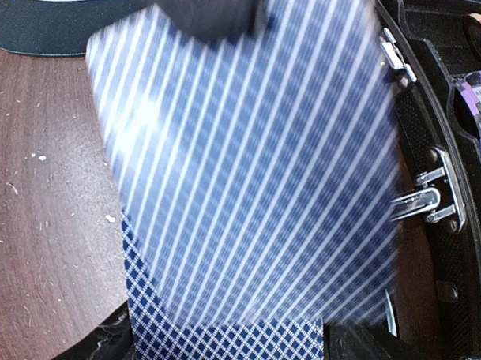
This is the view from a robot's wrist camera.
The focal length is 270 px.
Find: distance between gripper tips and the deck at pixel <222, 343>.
20 millimeters
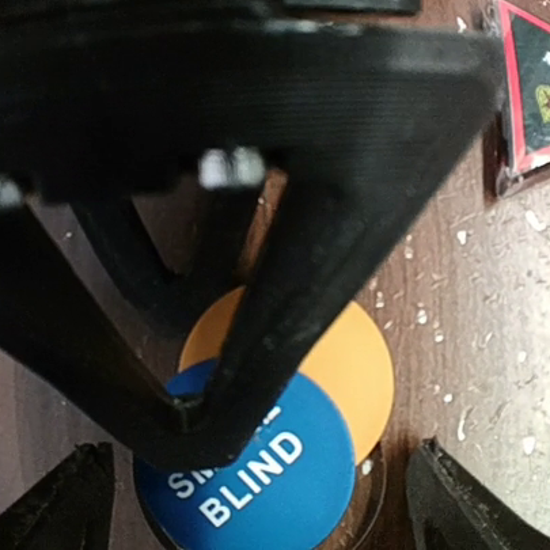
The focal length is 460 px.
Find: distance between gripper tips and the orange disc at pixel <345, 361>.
32 millimeters
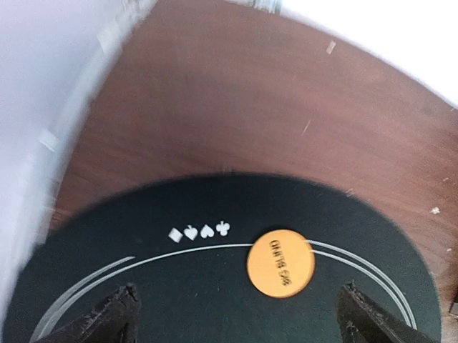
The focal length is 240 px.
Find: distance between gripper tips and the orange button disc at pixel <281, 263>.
77 millimeters
